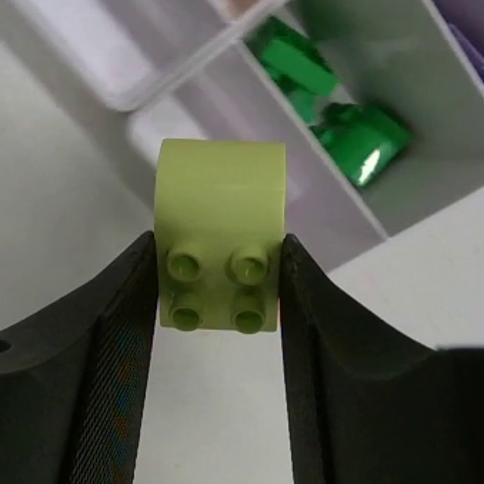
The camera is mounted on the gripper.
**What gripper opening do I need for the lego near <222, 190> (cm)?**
3.1 centimetres

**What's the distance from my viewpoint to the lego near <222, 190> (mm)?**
135 millimetres

